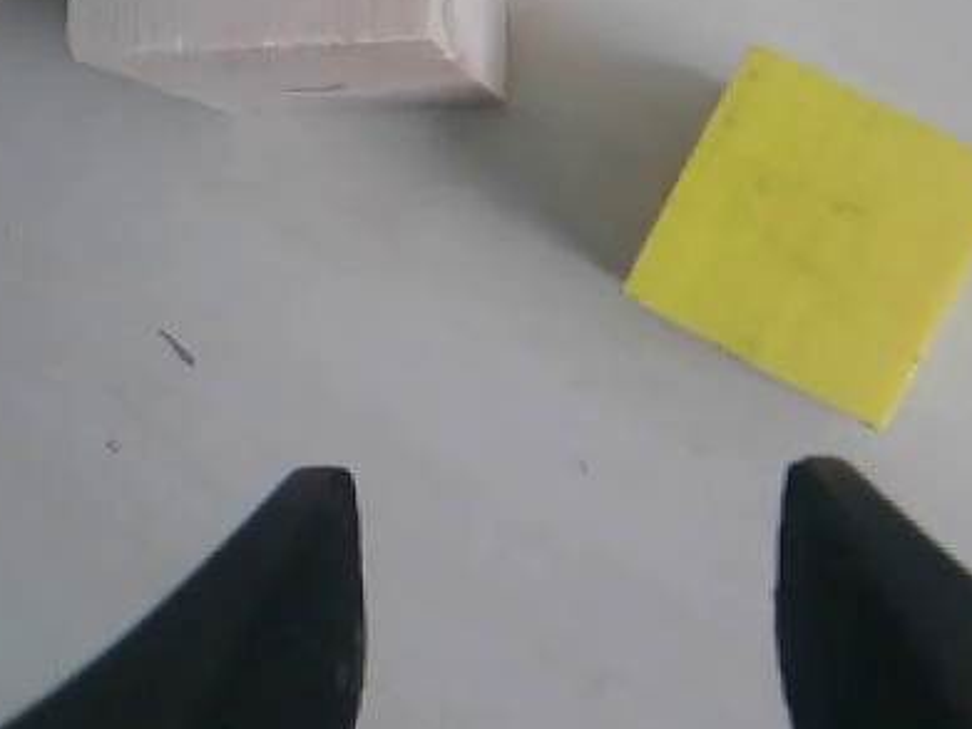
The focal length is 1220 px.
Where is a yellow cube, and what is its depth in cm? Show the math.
Position in the image: (821, 230)
Endpoints: (687, 164), (950, 300)
Size in the image = √((950 - 687)² + (300 - 164)²) = 296 px
True size ≈ 5.9 cm
Depth = focal length · true size / size in the image = 1220 · 5.9 / 296 = 24.3 cm
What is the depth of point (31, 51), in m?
0.354
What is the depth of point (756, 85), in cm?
25.7
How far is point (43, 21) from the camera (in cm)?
35.4
